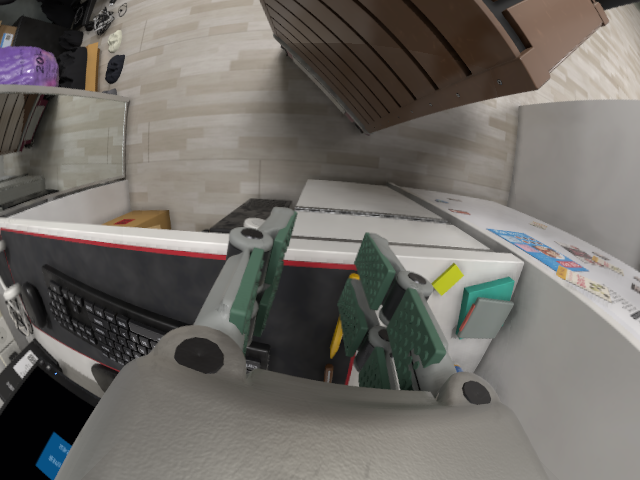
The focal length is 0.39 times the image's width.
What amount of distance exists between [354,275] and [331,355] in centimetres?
11.3

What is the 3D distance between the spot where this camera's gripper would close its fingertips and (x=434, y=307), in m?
0.211

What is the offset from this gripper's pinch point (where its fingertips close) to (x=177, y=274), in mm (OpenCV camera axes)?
(-163, 21, 127)

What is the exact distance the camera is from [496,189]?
3.221ft

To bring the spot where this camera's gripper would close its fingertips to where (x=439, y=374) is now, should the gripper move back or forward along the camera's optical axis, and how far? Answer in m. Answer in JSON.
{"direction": "back", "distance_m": 0.075}

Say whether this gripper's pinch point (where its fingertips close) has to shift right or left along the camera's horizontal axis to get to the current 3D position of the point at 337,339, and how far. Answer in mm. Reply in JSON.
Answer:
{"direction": "right", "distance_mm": 20}

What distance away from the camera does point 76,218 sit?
2.125ft

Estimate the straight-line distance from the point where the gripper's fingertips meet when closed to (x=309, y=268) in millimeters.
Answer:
124

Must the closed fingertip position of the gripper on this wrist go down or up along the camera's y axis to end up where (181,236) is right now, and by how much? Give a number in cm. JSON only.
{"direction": "up", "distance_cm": 2.3}

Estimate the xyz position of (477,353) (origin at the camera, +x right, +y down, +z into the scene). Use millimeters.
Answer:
(244, 176, 308)

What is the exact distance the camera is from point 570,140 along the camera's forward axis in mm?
562

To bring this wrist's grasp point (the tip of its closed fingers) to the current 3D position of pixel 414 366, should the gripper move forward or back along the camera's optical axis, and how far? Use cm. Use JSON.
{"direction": "back", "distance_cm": 6.7}

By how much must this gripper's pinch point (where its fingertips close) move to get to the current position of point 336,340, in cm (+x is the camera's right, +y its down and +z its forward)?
(1.9, 9.6, 14.5)

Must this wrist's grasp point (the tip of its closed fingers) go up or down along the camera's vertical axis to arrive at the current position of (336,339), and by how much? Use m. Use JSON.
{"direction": "down", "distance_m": 0.095}

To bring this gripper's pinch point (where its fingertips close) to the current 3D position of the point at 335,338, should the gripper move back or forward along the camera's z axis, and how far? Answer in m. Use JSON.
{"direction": "forward", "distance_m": 0.144}

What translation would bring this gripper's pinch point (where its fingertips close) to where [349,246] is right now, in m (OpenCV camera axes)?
(0.032, -0.012, 0.138)

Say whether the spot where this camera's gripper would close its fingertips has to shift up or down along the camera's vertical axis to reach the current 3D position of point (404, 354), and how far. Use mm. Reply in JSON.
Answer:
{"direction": "down", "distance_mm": 16}

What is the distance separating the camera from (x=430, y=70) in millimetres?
231
